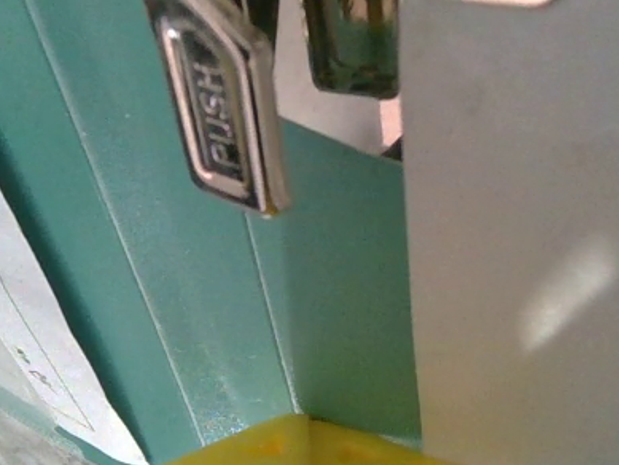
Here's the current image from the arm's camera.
depth to the point at column 209, row 365: 100 mm
the point at column 99, row 403/the point at column 486, row 422 farther from lens: the point at column 99, row 403
less depth (the point at column 140, row 314 vs the point at column 419, row 46): the point at column 419, row 46
the point at column 136, row 204 range from camera: 82 mm
the point at column 451, row 397 camera depth: 69 mm
3D dist the point at column 419, row 46 to the point at column 209, row 365: 70 mm
line length the point at column 136, row 204 to the point at column 451, row 397: 46 mm
